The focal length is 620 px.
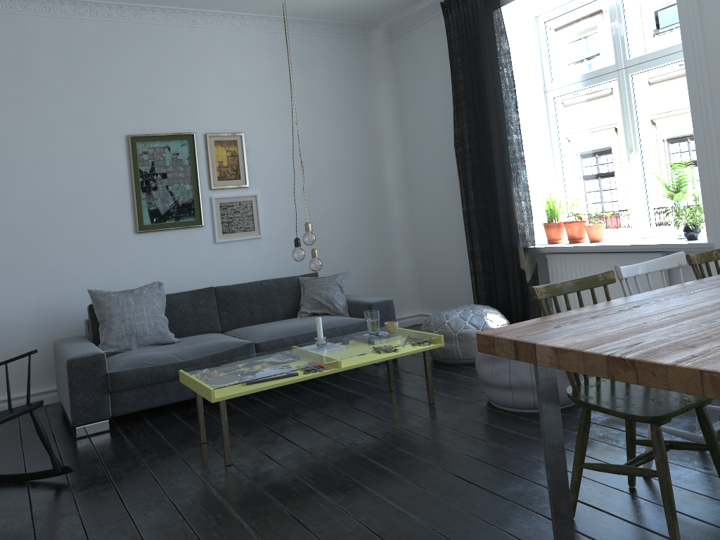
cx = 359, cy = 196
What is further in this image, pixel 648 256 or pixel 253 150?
pixel 253 150

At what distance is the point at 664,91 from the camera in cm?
448

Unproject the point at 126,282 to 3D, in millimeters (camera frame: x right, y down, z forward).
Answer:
(-1890, 696, 5005)

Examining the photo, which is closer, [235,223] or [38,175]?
[38,175]

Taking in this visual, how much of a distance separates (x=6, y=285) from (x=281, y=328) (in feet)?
6.76

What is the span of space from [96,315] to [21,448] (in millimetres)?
975

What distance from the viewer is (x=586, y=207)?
16.9 feet

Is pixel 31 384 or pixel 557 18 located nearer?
pixel 31 384

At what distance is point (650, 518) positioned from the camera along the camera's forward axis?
213 centimetres

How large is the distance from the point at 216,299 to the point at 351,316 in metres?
1.10

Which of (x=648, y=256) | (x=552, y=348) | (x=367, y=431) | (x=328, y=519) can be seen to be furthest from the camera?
(x=648, y=256)

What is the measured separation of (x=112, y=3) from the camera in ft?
16.5

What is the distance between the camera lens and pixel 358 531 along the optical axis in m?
2.25

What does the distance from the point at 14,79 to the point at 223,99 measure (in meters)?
1.64

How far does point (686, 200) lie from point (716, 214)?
72cm

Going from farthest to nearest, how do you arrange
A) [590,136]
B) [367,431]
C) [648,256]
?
[590,136]
[648,256]
[367,431]

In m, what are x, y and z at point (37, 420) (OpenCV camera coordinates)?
(-1.60, 1.11, 3.07)

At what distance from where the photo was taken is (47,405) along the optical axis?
4624mm

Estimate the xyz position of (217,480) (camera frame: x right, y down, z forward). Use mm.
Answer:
(-656, 1311, 2854)

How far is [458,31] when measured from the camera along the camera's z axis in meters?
5.39

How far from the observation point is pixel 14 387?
4.55m

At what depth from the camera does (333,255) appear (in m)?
5.98

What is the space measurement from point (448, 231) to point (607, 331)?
4098 mm
